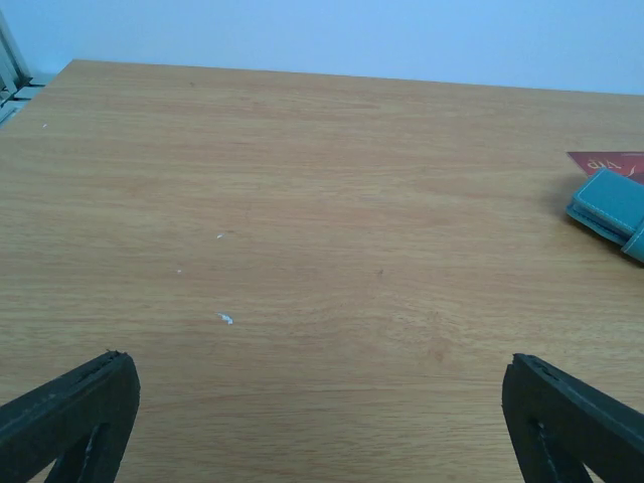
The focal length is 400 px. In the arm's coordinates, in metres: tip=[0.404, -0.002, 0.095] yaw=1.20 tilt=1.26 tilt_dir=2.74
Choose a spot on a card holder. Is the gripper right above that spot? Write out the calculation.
Card holder: at (609, 201)
Spot straight below the gripper: (303, 482)
Error right in the image ≈ 0.199 m
Error up in the image ≈ 0.165 m
Image right, in the arm's axes = (cos(yaw), sin(yaw)) = (cos(1.20), sin(1.20)) = (0.362, 0.932)
Image up, in the arm's axes = (-sin(yaw), cos(yaw)) = (-0.932, 0.362)
Move = error right · image right + error up · image up = 0.199 · (0.362, 0.932) + 0.165 · (-0.932, 0.362) = (-0.082, 0.245) m
Goal = tip + move = (0.404, -0.002) + (-0.082, 0.245) = (0.322, 0.243) m
Length of the move = √((-0.082)² + 0.245²) = 0.258 m
Lined up (within 0.02 m)? 0.258 ≥ 0.02, so no
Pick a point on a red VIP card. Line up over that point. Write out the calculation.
Red VIP card: at (625, 163)
Spot straight below the gripper: (303, 482)
Error right in the image ≈ 0.274 m
Error up in the image ≈ 0.253 m
Image right, in the arm's axes = (cos(yaw), sin(yaw)) = (cos(1.20), sin(1.20)) = (0.362, 0.932)
Image up, in the arm's axes = (-sin(yaw), cos(yaw)) = (-0.932, 0.362)
Move = error right · image right + error up · image up = 0.274 · (0.362, 0.932) + 0.253 · (-0.932, 0.362) = (-0.137, 0.347) m
Goal = tip + move = (0.404, -0.002) + (-0.137, 0.347) = (0.267, 0.345) m
Length of the move = √((-0.137)² + 0.347²) = 0.373 m
Lined up to begin with (within 0.02 m)? 0.373 ≥ 0.02, so no
